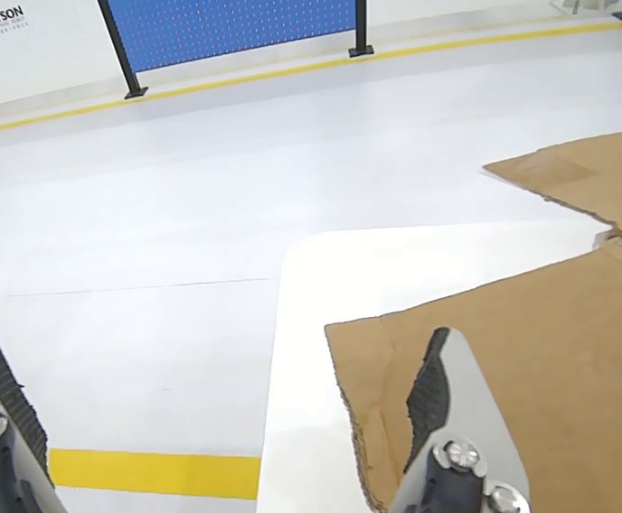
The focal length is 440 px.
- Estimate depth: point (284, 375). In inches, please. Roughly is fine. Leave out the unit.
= 13
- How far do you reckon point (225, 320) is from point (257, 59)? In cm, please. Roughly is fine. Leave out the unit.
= 213
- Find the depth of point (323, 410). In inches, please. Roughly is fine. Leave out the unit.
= 12
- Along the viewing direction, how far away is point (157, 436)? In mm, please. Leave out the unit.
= 993
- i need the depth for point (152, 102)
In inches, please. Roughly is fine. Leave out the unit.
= 103
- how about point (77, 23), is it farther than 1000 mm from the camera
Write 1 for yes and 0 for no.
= 1
